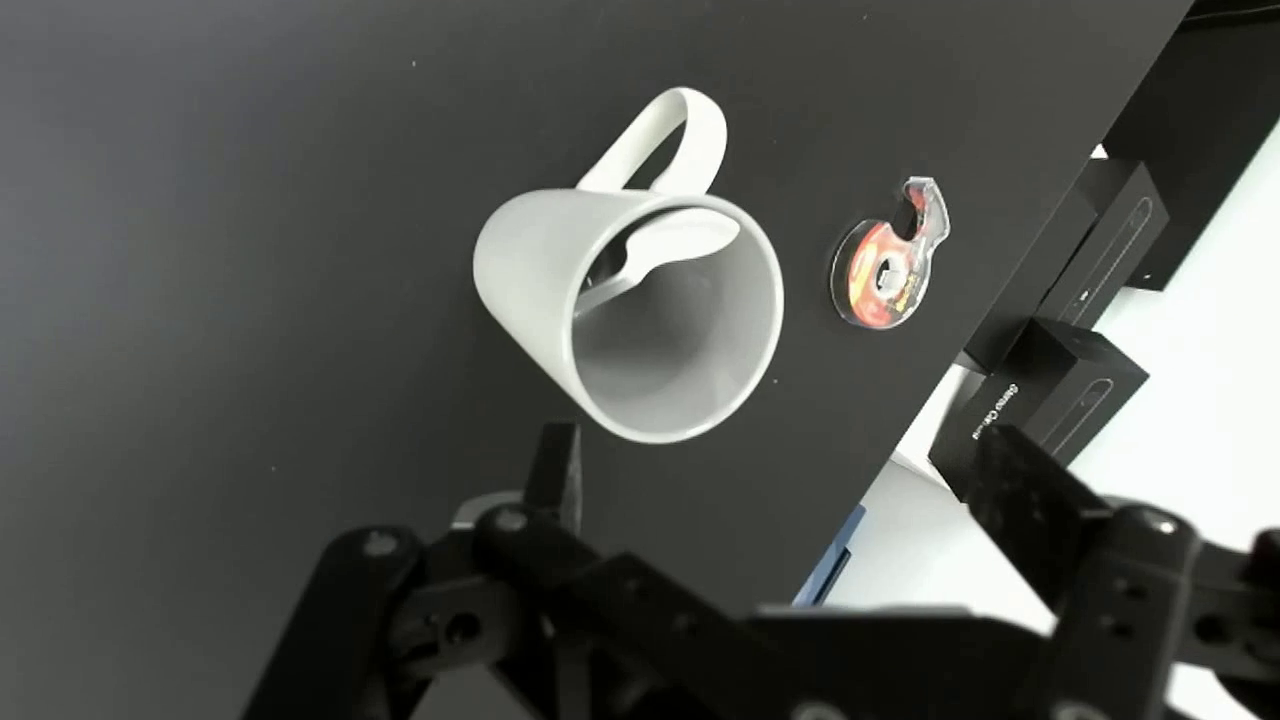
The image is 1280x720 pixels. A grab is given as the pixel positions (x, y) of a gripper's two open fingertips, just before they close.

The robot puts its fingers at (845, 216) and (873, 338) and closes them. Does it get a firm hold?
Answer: Yes

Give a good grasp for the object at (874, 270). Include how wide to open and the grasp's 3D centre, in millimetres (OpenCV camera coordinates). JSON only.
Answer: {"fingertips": [[877, 334], [889, 204]], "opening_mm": 82, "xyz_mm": [147, -57, 451]}

